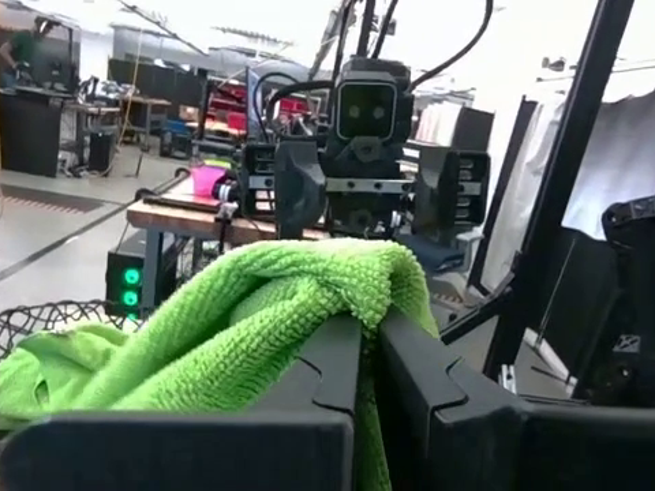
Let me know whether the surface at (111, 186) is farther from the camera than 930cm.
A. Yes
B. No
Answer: B
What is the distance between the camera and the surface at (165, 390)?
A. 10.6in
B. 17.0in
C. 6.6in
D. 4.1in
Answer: D
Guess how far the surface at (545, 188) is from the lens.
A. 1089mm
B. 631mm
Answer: B
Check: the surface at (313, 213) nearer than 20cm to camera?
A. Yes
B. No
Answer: B
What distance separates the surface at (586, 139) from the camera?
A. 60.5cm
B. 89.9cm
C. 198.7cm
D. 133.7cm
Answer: A
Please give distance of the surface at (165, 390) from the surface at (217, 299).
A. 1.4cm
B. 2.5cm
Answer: B
